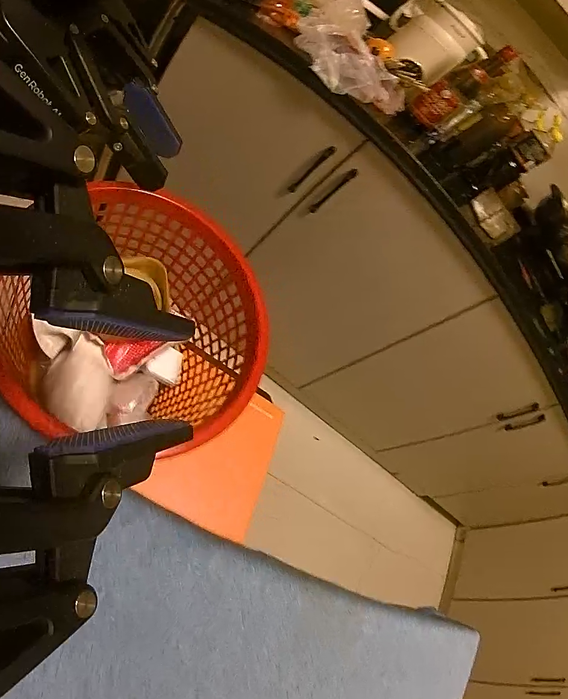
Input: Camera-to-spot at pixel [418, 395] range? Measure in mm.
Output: Approximately 954mm.
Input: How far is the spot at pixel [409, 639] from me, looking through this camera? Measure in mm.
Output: Approximately 254mm.
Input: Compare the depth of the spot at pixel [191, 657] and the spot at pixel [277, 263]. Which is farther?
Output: The spot at pixel [277, 263].
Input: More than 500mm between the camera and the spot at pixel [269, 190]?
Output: Yes.
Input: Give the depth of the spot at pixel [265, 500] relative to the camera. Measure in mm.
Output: Approximately 1014mm.
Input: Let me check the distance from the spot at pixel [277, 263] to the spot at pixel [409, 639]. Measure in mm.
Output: Approximately 739mm.
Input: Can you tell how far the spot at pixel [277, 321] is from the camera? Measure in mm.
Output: Approximately 956mm.
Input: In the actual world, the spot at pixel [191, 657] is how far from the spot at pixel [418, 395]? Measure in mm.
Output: Approximately 901mm.
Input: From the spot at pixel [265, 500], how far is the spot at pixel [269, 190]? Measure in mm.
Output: Approximately 823mm.
